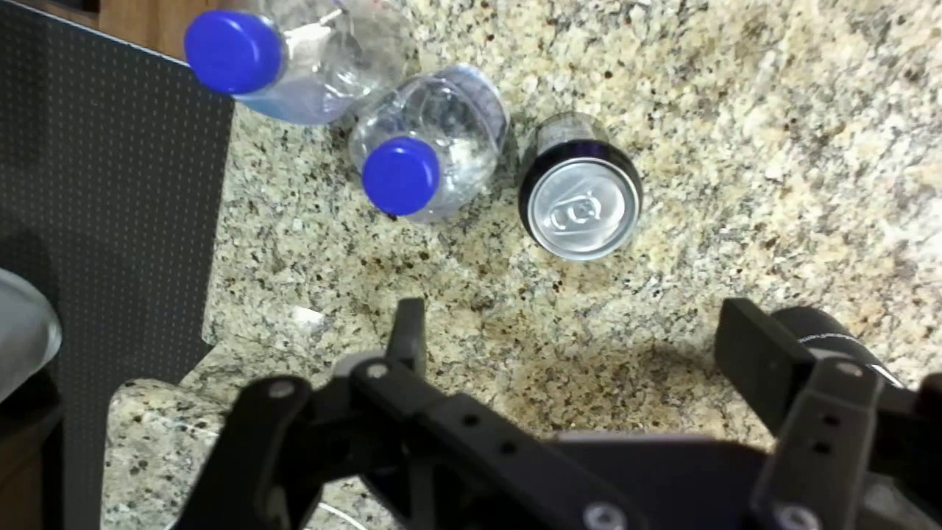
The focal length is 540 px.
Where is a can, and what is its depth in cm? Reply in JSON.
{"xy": [584, 209], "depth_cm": 27.1}
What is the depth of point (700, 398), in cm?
45.0
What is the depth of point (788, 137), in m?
0.361
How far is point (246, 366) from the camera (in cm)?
44.3
